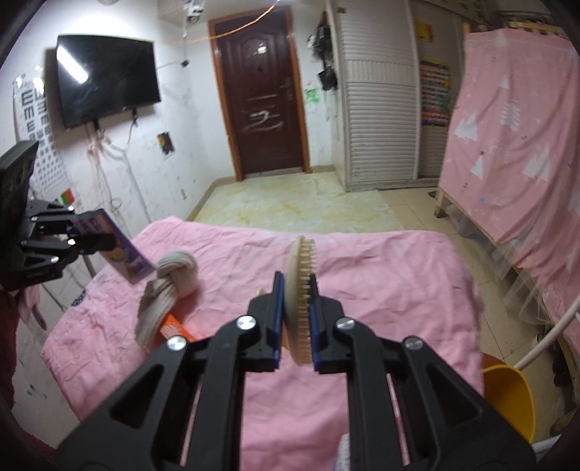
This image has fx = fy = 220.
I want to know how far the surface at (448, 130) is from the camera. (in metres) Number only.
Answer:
1.7
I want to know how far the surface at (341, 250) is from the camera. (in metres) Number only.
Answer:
0.3
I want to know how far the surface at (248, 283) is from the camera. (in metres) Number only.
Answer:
0.3
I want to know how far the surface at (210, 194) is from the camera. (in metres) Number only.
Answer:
2.4
